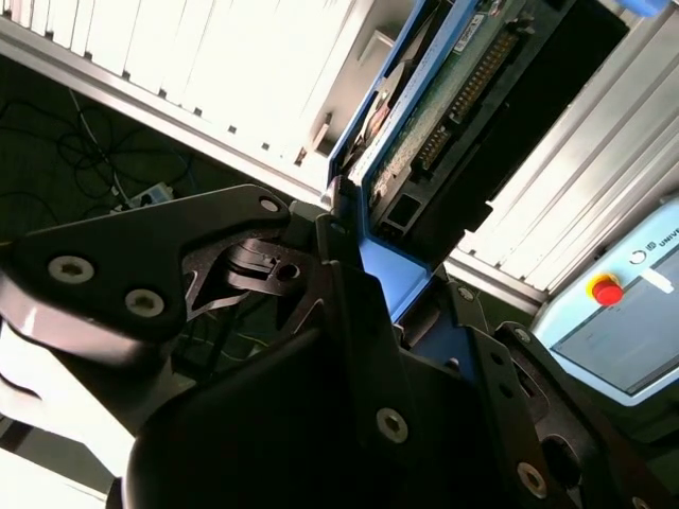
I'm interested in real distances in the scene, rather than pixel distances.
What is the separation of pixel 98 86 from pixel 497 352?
48.3 centimetres

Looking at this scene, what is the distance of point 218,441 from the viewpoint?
59 millimetres

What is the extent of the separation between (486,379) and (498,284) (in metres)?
0.481

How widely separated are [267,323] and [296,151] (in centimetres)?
120.3

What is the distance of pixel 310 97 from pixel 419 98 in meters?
0.312

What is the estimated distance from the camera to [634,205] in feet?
1.556

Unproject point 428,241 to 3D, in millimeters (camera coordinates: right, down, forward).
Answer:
(28, -4, 132)

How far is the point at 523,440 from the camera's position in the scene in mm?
79

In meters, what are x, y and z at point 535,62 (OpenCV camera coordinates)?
(0.050, -0.049, 0.106)

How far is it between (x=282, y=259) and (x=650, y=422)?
8.056 ft

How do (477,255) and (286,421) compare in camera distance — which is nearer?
(286,421)

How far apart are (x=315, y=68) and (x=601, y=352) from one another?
0.502 meters

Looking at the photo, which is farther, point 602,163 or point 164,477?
point 602,163

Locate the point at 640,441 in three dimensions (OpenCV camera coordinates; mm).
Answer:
(1448, 907, 1990)

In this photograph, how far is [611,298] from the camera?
1.554 ft

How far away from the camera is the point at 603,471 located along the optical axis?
0.288ft

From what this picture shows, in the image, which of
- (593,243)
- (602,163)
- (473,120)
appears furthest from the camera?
(593,243)

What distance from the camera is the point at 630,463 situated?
0.298 ft

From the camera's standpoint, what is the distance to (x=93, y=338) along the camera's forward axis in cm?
6.5

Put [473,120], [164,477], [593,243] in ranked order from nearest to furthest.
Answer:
1. [164,477]
2. [473,120]
3. [593,243]

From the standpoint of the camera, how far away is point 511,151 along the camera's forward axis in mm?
116

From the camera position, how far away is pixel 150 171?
1.332m

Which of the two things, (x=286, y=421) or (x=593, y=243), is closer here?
(x=286, y=421)
